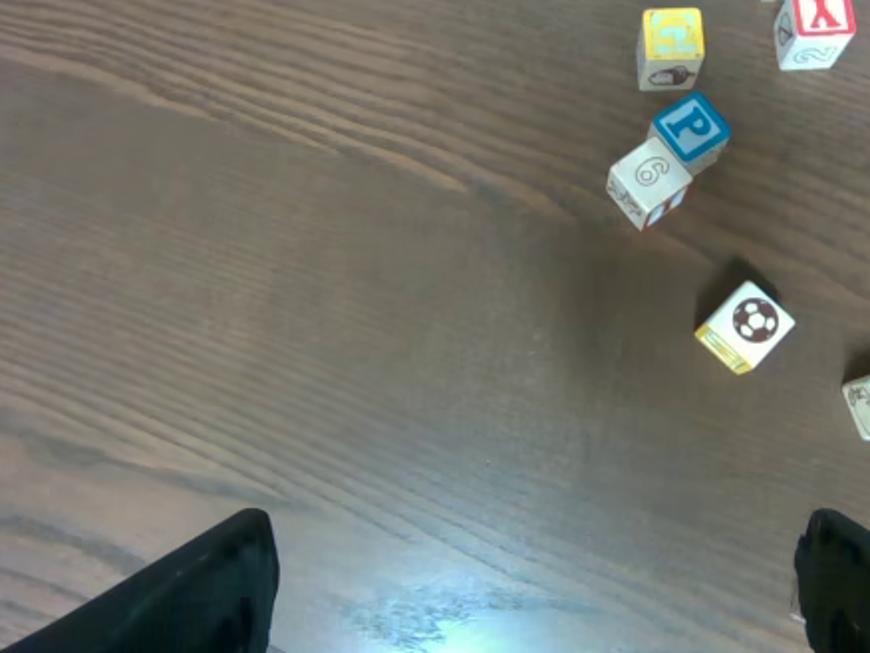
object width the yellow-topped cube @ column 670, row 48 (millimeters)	34
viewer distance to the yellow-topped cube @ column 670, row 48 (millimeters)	334
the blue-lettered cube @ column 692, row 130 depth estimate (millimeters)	323
